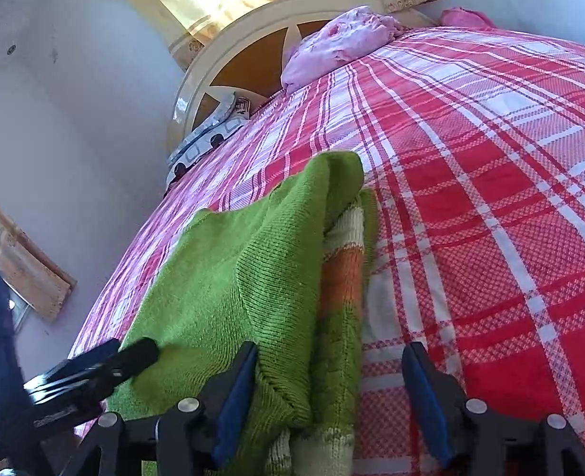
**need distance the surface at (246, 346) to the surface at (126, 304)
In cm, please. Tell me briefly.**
It's about 44.4cm.

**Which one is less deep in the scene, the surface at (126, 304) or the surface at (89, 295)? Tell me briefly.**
the surface at (126, 304)

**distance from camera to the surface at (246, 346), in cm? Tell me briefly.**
The camera is 10.6cm from the surface at (246, 346).

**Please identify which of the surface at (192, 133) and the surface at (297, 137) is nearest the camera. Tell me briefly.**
The closer one is the surface at (297, 137).

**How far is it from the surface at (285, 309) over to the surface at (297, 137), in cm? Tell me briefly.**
Straight line: 36.3cm.

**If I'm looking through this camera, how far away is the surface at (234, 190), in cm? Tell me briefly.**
About 43.4cm from the camera.

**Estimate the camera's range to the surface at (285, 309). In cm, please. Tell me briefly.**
Close to 11.7cm.

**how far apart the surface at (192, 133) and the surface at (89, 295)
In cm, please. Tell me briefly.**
That's roughly 114.9cm.

